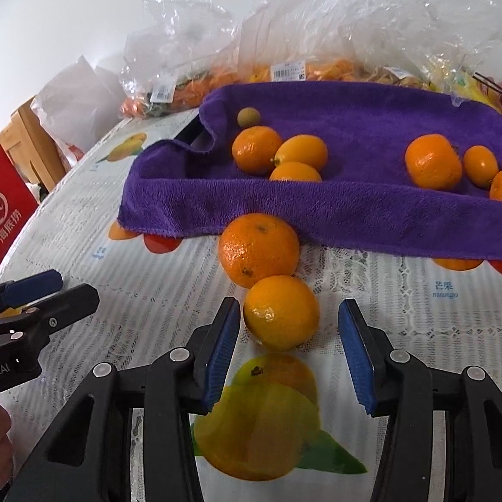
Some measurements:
### Judging by the image, how wide do you think the small orange at pixel x=282, y=311 is in inches?
1.3 inches.

### Estimate the distance between the camera and the towel. Answer in inches.
5.4 inches.

### how far away is the big orange at pixel x=258, y=248 from the camera in this shot
Answer in inches.
4.9 inches.

